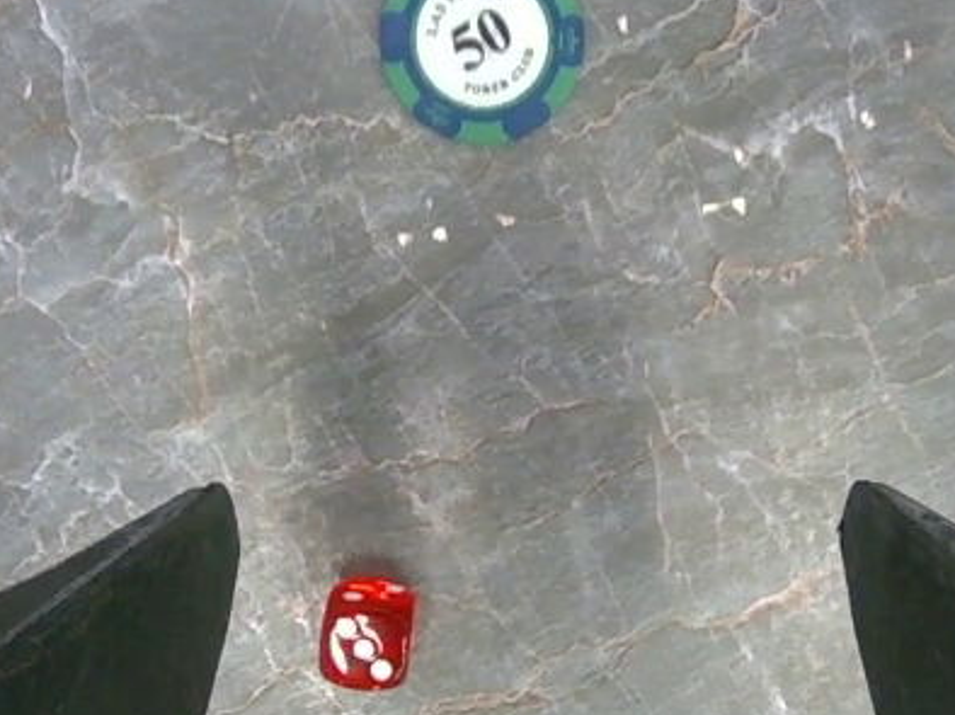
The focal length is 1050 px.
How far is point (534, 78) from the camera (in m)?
0.21
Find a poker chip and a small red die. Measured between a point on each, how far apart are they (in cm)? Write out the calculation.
Poker chip: at (481, 20), depth ≈ 20.4 cm
Small red die: at (367, 619), depth ≈ 20.3 cm
Difference in the image plane ≈ 11.9 cm
Depth difference = 20.4 − 20.3 = 0.1 cm
Straight-line distance = √(difference in the image plane² + depth difference²) = √(11.9² + 0.1²) = 11.9 cm
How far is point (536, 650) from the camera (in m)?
0.22
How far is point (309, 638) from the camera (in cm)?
22.0
